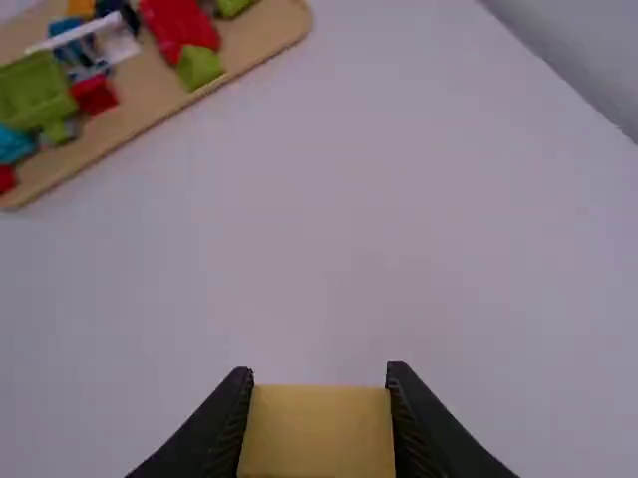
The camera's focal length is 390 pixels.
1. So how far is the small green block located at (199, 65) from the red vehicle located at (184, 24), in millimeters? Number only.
54
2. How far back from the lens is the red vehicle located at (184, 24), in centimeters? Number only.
38.8
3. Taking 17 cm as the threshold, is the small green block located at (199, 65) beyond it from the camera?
yes
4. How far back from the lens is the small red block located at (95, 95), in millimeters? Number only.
377
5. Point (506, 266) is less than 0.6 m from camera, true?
yes
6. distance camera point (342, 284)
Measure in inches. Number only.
12.9
